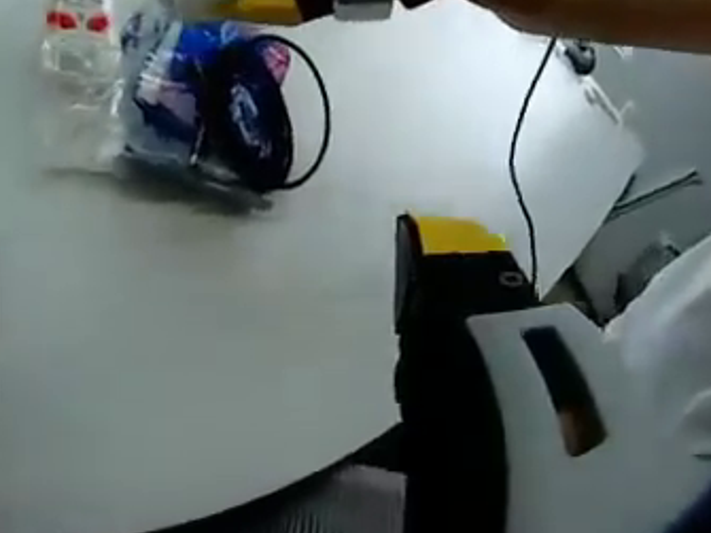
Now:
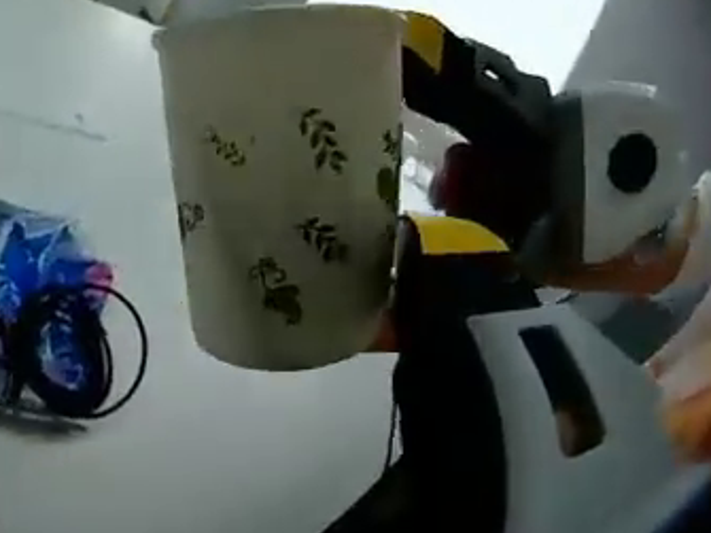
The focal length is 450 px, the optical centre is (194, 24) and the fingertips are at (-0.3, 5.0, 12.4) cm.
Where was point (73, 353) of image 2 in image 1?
[259, 123]
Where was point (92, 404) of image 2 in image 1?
[280, 173]
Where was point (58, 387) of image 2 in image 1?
[251, 155]
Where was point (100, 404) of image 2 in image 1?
[289, 173]
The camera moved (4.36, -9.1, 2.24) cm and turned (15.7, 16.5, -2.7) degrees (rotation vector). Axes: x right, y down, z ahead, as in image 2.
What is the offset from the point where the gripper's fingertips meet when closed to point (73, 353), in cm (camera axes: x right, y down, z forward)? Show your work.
Match in image 1: (259, 123)
Lens distortion: too large to triangulate
Depth ≈ 26.4 cm
Right of the camera ≈ -9.2 cm
Down from the camera ≈ 25.0 cm
Offset = (right, down, depth) - fingertips = (-9.2, 25.0, 26.4) - (-0.3, 5.0, 12.4) = (-8.9, 20.0, 14.0) cm
Between the fingers? no
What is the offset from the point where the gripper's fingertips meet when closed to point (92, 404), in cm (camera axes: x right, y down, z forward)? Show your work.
Match in image 1: (280, 173)
Lens distortion: too large to triangulate
Depth ≈ 22.8 cm
Right of the camera ≈ -7.3 cm
Down from the camera ≈ 27.1 cm
Offset = (right, down, depth) - fingertips = (-7.3, 27.1, 22.8) - (-0.3, 5.0, 12.4) = (-7.0, 22.1, 10.4) cm
Between the fingers? no
